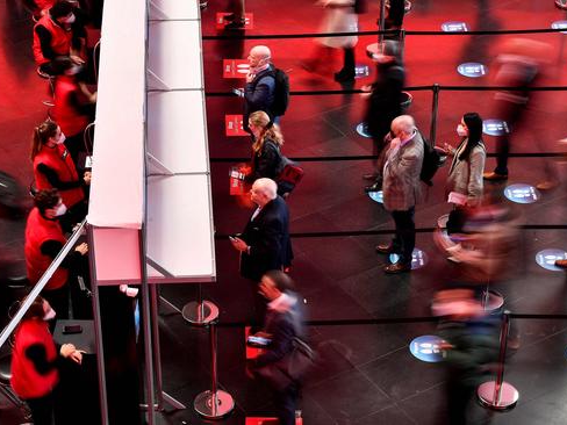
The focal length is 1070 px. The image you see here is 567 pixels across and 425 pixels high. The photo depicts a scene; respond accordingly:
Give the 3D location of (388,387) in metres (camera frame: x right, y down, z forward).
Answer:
(0.94, 1.56, 9.57)

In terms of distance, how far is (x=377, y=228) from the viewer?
11.6 meters

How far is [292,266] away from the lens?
36.3 feet

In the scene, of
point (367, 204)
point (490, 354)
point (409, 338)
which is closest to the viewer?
point (490, 354)

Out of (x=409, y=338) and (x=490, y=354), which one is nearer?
(x=490, y=354)

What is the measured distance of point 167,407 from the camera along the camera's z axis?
937 cm

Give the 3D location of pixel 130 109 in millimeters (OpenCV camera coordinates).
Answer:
(-1067, -718, 7515)

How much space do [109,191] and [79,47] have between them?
20.1ft

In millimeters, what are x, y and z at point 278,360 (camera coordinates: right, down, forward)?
(-40, 1138, 8258)

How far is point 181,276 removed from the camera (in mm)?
7188

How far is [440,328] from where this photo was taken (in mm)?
8508

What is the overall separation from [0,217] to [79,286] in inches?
104

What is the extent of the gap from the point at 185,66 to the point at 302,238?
107 inches

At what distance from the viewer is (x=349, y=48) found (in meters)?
13.6

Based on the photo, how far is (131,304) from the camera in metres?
8.69

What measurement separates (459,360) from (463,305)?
0.43 m

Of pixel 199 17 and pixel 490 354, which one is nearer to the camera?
pixel 490 354

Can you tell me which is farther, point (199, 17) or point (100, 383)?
point (199, 17)

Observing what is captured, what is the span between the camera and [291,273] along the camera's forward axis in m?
11.0

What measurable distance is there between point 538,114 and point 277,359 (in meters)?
6.45

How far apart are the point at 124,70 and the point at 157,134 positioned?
0.75 metres

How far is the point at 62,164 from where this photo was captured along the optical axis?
33.1 feet

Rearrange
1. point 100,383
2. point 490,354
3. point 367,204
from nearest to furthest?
point 100,383 < point 490,354 < point 367,204
